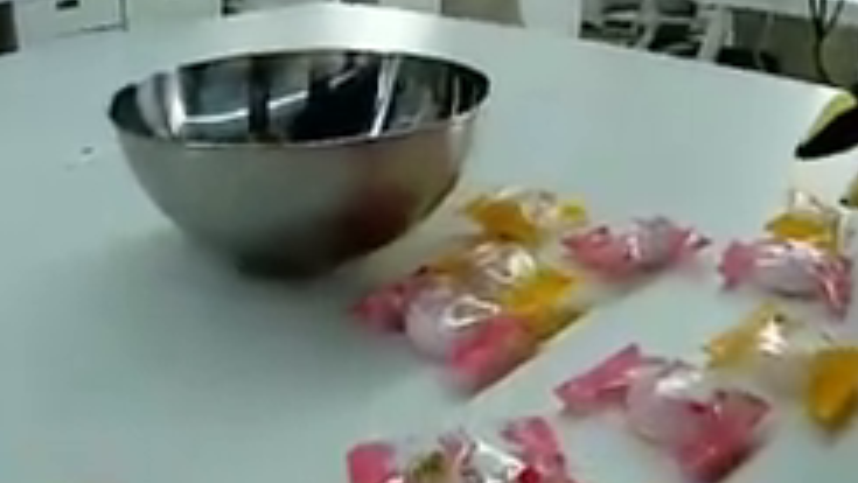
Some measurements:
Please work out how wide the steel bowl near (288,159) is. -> 14.9 centimeters
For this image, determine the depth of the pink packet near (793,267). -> 33.3 centimeters
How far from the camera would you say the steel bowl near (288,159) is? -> 29.5 centimeters
